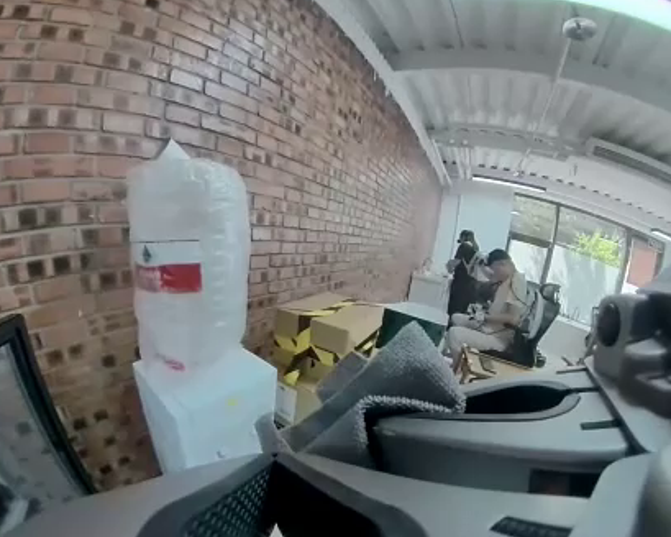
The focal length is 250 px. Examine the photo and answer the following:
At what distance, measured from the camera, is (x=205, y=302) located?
0.415 meters

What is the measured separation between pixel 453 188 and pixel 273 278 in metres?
4.446

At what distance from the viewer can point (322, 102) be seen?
1.206 metres

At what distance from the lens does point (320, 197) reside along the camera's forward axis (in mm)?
1255

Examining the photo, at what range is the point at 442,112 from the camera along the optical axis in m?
2.818

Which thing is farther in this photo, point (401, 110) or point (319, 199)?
point (401, 110)

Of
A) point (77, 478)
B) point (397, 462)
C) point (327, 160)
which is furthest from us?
point (327, 160)

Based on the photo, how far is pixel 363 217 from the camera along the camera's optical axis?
1702 millimetres

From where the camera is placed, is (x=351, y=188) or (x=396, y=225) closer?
(x=351, y=188)

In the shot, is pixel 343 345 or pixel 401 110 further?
pixel 401 110

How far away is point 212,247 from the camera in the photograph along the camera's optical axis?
1.375 feet

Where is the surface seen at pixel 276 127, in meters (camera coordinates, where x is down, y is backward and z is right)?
(-0.580, -0.956, -0.214)

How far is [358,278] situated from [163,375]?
4.678ft

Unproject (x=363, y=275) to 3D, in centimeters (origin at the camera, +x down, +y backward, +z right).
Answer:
(4.4, -179.5, 19.8)

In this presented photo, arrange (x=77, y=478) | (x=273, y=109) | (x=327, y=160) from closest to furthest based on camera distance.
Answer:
1. (x=77, y=478)
2. (x=273, y=109)
3. (x=327, y=160)

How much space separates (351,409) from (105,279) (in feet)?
2.268

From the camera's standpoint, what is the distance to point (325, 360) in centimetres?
75.6

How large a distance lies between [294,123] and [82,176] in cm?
85.2

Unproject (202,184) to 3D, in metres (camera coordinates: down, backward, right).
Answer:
(-0.161, -0.408, -0.231)

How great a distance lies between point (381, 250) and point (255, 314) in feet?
4.436

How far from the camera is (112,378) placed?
461 mm

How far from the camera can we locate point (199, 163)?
0.410m

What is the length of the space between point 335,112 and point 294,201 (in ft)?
2.094
